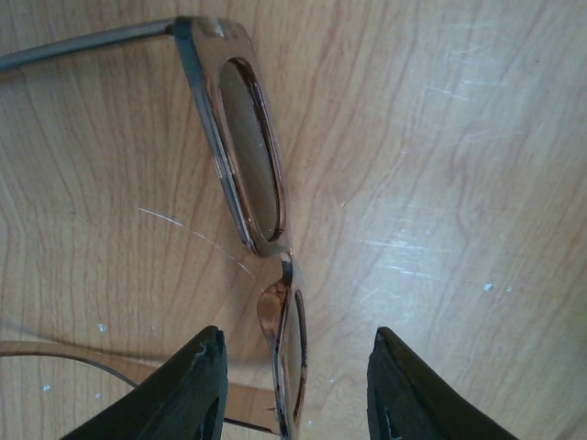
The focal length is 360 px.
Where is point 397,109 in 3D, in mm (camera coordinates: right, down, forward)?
(34, -36, 117)

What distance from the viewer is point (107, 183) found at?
125mm

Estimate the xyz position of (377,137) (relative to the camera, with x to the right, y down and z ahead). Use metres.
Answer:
(0.028, -0.027, 0.121)

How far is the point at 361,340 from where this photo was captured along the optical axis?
0.157 metres

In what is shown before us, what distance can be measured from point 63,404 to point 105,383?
0.027m

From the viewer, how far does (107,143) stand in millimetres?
119

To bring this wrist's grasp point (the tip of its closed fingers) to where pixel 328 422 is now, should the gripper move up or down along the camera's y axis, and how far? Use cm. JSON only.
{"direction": "down", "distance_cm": 6.9}

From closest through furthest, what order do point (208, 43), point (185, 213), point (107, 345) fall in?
point (208, 43)
point (185, 213)
point (107, 345)

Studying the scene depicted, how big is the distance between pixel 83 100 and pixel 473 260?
0.498 feet

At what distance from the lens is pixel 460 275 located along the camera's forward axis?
145 mm

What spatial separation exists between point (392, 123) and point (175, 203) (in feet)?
0.263

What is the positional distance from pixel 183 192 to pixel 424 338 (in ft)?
0.390

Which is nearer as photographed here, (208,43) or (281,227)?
(208,43)

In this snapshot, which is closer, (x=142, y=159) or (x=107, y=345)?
(x=142, y=159)

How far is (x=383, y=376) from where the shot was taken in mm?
84

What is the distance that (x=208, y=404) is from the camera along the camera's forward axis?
0.080 meters

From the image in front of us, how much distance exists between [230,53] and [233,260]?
7.7 centimetres

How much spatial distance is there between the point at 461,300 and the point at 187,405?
4.85 inches

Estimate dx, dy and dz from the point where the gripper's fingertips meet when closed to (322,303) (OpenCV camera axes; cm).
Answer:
(1.1, 0.3, 5.3)

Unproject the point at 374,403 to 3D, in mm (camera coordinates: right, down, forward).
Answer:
(21, 47, 91)

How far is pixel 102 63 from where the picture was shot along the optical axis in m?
0.109

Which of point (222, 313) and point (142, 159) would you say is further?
point (222, 313)

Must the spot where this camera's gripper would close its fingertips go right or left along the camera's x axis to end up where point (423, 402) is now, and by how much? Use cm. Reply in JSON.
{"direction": "right", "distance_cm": 2.0}

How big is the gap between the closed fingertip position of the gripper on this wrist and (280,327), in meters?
0.017

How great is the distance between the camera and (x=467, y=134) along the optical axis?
121 mm

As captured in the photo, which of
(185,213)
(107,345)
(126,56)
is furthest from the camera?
(107,345)

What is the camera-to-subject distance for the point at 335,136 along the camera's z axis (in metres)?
0.120
